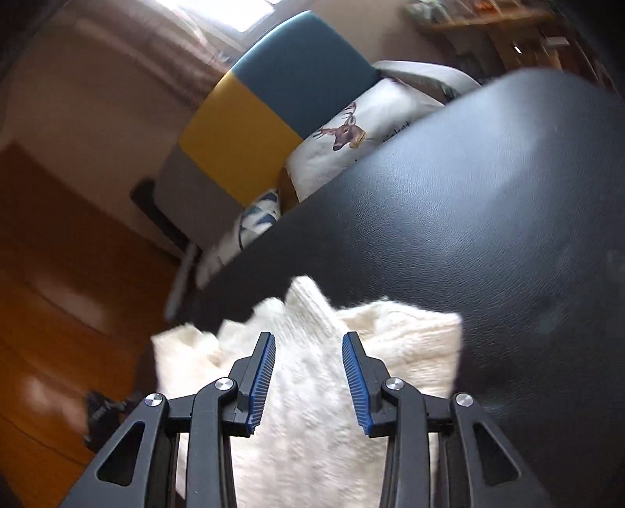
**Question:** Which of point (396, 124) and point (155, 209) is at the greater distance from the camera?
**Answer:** Point (155, 209)

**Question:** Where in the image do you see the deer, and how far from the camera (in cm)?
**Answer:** (352, 136), 57.0 cm

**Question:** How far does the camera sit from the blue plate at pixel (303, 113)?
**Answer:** I can't tell, because I don't see any blue plate.

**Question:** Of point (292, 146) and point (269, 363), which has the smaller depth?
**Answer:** Point (269, 363)

